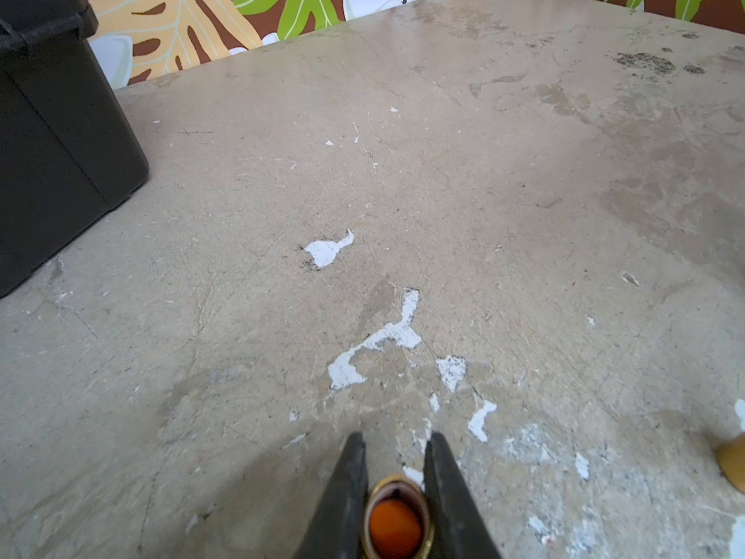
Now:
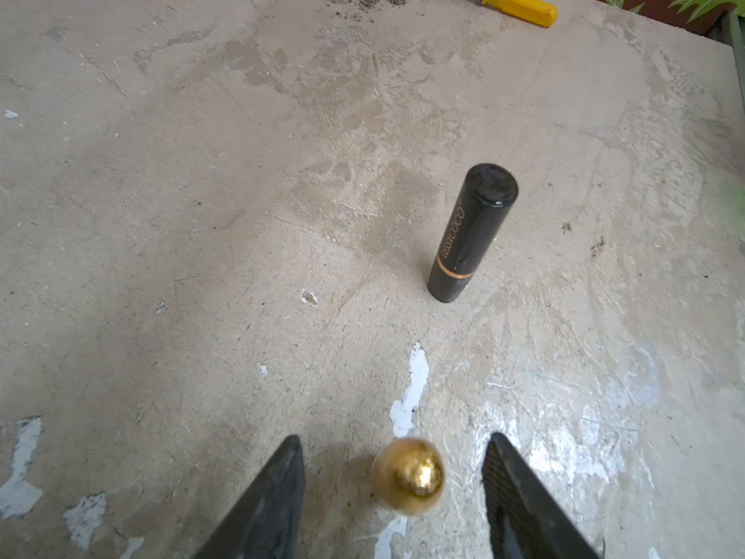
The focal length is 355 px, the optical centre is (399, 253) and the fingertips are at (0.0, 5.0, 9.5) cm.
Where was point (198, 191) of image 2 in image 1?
[522, 177]
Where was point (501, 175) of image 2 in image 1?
out of view
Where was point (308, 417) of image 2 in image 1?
[640, 376]
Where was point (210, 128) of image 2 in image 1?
[528, 138]
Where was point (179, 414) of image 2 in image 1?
[518, 326]
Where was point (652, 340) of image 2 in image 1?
out of view
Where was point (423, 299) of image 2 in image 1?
out of view
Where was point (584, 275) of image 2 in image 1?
out of view
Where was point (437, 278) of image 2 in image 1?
out of view
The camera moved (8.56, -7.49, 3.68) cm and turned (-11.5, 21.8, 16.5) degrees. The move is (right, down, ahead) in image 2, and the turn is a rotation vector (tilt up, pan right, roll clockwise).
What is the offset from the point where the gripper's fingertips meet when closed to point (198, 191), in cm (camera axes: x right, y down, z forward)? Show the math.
In image 1: (522, 177)
Lens distortion: small
Without the rotation = (522, 177) rotated by (11.5, -21.8, -16.5) degrees = (350, 90)
Shift in x = 350 − 198 = 152 px
Pixels from centre = 350 − 399 = -49 px
Depth = (focal length × move right − pixels from centre × move ahead) ÷ shift = (355 × 8.56 − (-49) × 3.68) ÷ 152 = (3038.8 − (-180.32)) ÷ 152 = 3219.12 ÷ 152 = 21.2 cm
Right of the camera ≈ -12.0 cm
Down from the camera ≈ -3.5 cm
From the fingertips = (right, down, depth) − fingertips = (-12.0, -3.5, 21.2) − (0.0, 5.0, 9.5) = (-12.0, -8.5, 11.7) cm
Between the fingers? no
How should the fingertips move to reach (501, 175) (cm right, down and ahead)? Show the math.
In image 1: out of view, so can't triangulate
Depth ≈ 13.2 cm
Right of the camera ≈ 3.8 cm
Down from the camera ≈ -2.7 cm
From the fingertips = (right, down, depth) − fingertips = (3.8, -2.7, 13.2) − (0.0, 5.0, 9.5) = (3.8, -7.7, 3.7) cm
Between the fingers? no
